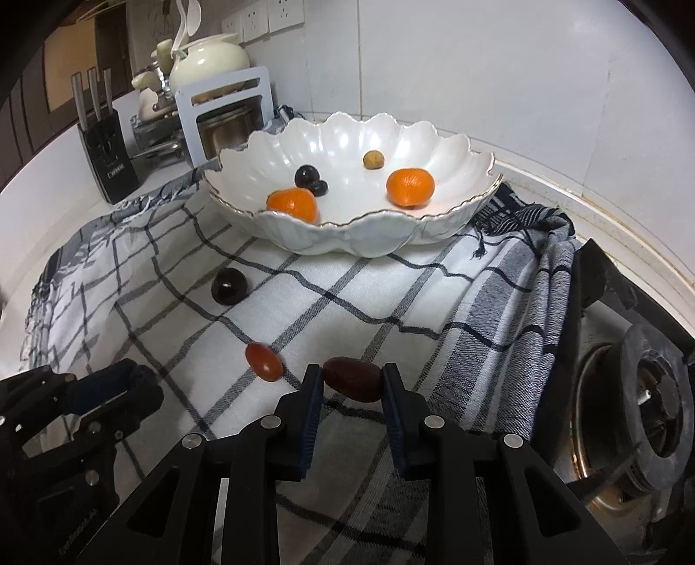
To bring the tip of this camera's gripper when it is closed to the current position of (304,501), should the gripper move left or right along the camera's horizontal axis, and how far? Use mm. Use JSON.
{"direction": "left", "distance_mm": 25}

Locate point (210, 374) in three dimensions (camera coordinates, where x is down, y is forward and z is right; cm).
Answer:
(4.9, 15.3, -9.2)

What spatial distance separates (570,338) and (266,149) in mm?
353

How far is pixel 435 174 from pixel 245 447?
31.8cm

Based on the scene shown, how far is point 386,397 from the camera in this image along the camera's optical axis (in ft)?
0.331

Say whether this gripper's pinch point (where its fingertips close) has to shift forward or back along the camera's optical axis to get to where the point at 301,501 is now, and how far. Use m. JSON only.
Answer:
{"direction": "back", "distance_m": 0.024}

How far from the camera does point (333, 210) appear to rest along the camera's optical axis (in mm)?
257

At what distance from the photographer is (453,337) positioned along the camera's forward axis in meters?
0.148

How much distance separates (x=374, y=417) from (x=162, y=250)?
27.7 cm

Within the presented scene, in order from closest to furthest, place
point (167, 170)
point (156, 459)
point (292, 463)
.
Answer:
point (292, 463) → point (156, 459) → point (167, 170)

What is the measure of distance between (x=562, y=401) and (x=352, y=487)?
0.356 feet

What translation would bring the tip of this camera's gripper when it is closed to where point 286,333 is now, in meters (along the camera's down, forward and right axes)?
(-0.014, 0.044, -0.044)

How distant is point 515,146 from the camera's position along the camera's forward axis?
0.250m

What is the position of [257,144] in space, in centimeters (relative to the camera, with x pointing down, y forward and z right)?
(-19.0, 27.6, -11.6)

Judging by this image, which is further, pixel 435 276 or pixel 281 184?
pixel 281 184

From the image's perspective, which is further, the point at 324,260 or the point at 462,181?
the point at 462,181

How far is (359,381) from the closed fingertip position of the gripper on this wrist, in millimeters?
16

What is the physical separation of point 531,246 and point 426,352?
0.154 metres

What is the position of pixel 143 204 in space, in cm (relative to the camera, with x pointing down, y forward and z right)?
(-15.5, 32.1, -34.3)

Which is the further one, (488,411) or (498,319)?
(498,319)

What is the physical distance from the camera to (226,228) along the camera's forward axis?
259mm

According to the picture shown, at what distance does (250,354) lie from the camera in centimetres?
15.1

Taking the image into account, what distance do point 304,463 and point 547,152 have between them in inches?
14.86

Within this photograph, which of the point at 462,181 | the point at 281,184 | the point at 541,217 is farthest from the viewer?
the point at 281,184

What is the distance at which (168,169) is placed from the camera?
1.525ft

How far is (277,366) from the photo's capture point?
147 mm

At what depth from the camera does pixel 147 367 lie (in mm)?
119
